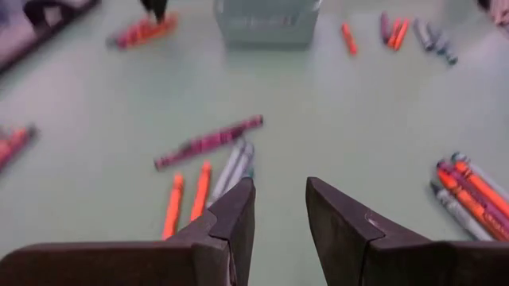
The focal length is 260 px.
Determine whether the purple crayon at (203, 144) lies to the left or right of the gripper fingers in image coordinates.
Left
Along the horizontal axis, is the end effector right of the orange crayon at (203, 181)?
Yes
